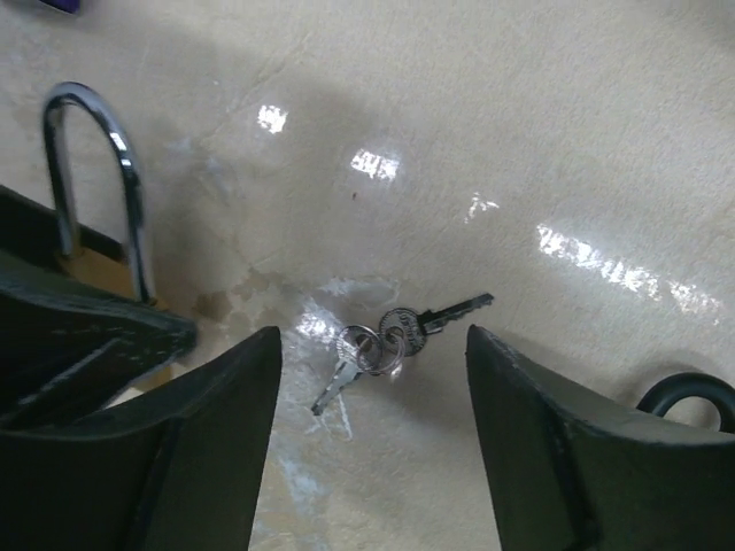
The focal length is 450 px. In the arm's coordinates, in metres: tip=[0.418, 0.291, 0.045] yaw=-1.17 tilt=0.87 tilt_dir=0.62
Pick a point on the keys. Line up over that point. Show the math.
Keys: at (385, 335)
Spot straight below the gripper: (389, 326)
Offset right in the image ≈ -0.002 m
Offset up in the image ≈ -0.003 m
Image right, in the arm's axes = (cos(yaw), sin(yaw)) = (cos(-1.17), sin(-1.17)) = (0.390, -0.921)
Image up, in the arm's axes = (-sin(yaw), cos(yaw)) = (0.921, 0.390)
Move = offset right × image right + offset up × image up = -0.002 × (0.390, -0.921) + (-0.003) × (0.921, 0.390) = (-0.004, 0.001) m
Goal = tip + move = (0.418, 0.291) + (-0.004, 0.001) = (0.414, 0.292) m
Distance to move = √((-0.004)² + 0.001²) = 0.004 m
Lined up already (within 0.02 m)? 0.004 < 0.02, so yes
